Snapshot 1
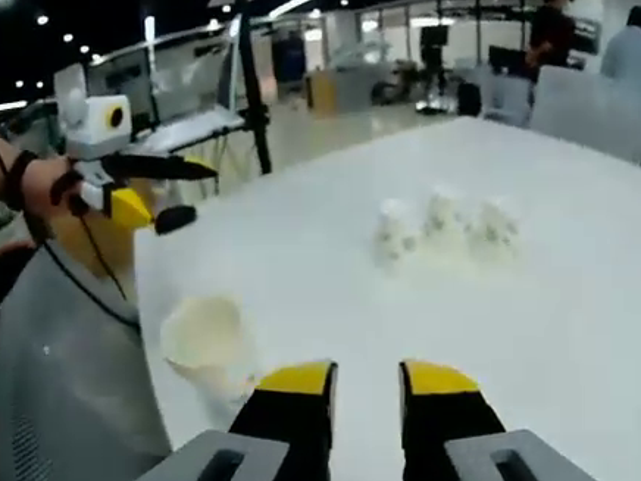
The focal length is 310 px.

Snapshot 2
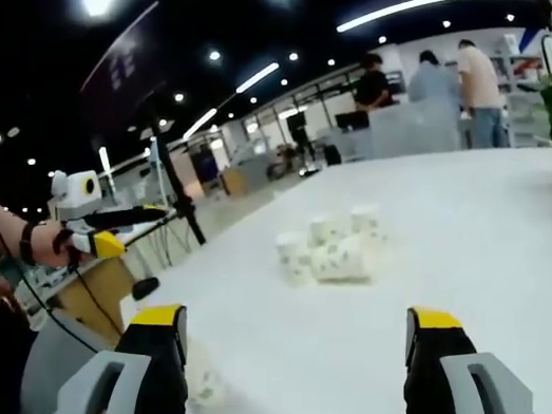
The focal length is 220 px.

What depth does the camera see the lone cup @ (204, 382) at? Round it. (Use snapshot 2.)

22 cm.

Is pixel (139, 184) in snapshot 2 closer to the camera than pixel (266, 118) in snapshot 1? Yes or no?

No.

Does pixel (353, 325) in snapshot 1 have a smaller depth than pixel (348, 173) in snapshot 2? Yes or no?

Yes.

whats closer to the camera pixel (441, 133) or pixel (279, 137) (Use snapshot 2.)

Pixel (441, 133).

